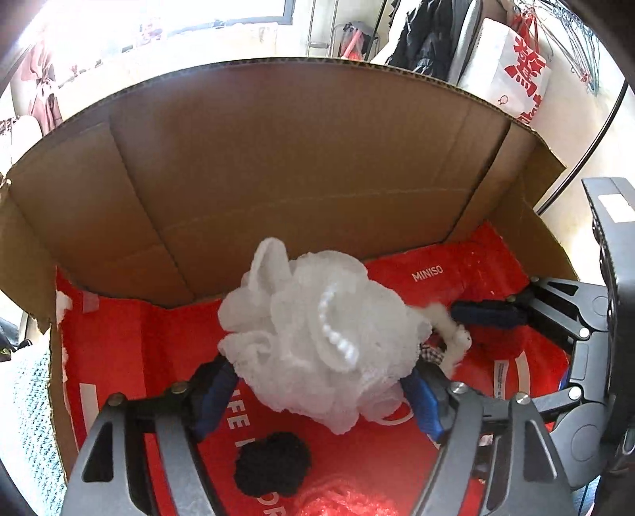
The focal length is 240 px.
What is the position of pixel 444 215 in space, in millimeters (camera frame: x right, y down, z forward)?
(97, -46, 167)

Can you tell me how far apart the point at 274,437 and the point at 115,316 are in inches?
4.42

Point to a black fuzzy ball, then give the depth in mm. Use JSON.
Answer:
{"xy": [272, 464], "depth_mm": 84}

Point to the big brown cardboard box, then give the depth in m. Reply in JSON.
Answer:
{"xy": [302, 159], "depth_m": 0.090}

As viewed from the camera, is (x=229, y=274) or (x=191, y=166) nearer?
(x=191, y=166)

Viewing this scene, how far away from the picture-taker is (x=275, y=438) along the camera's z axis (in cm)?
9.5

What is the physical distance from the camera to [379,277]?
18.0 centimetres

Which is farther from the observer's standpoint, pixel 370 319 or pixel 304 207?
pixel 304 207

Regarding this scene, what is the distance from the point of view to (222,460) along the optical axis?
0.10 meters

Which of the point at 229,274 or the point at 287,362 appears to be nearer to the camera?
the point at 287,362

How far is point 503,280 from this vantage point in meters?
0.20

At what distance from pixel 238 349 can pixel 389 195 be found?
0.11 meters

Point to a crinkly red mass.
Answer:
(341, 498)

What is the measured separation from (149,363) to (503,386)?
10.00 inches

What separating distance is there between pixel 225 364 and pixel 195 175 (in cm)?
7.6

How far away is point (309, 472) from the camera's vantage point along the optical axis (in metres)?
0.10

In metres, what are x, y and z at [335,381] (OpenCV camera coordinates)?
(0.006, 0.037, 0.079)

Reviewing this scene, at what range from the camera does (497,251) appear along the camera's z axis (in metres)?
0.20

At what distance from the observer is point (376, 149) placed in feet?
0.32

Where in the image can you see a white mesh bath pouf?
(318, 337)

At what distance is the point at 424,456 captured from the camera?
0.11 metres
